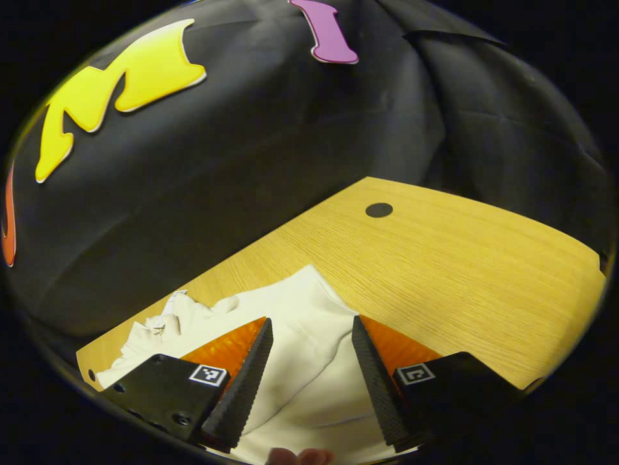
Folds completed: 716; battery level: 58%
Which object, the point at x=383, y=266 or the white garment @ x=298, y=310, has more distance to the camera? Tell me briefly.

The point at x=383, y=266.

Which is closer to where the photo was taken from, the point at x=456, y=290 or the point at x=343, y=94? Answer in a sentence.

The point at x=456, y=290 sits closer.

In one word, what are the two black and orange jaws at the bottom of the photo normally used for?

Gripping

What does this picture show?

A gripper's two jaws are held over a white cloth on a wooden surface, with a black backdrop carrying colourful letters behind it.

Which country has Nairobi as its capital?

Kenya

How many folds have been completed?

716 folds have been completed.

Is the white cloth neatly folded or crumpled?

The white cloth is crumpled.

